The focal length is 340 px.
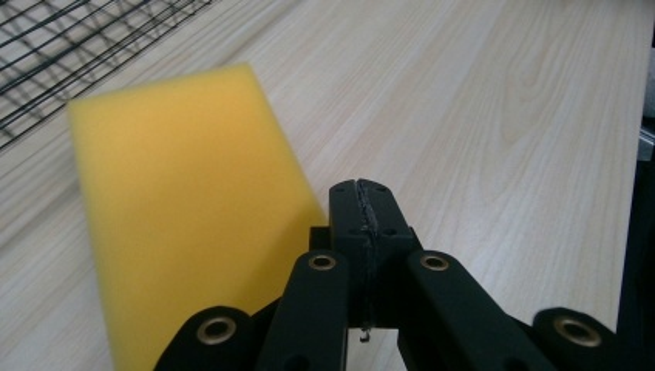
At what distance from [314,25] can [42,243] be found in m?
0.172

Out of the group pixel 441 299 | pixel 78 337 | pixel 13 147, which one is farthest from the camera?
pixel 13 147

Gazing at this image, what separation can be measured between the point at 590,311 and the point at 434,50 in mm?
159

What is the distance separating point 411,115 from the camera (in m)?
0.180

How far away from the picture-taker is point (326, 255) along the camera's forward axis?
7.5cm

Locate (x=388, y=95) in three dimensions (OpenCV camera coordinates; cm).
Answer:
(3.3, -5.0, 18.4)

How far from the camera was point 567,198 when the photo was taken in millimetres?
170

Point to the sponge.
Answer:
(176, 224)

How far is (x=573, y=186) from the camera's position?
0.175m

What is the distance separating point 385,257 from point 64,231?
4.93 inches

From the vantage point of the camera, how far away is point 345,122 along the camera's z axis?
0.171 meters

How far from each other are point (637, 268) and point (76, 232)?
1.065 feet

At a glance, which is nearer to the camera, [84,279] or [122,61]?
[84,279]

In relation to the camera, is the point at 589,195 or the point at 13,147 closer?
the point at 13,147

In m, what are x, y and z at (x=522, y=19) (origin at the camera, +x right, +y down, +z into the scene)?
(0.138, -0.118, 0.235)

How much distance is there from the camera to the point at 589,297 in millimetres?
148

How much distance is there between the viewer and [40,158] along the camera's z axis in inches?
5.48

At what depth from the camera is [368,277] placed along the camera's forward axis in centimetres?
7.9
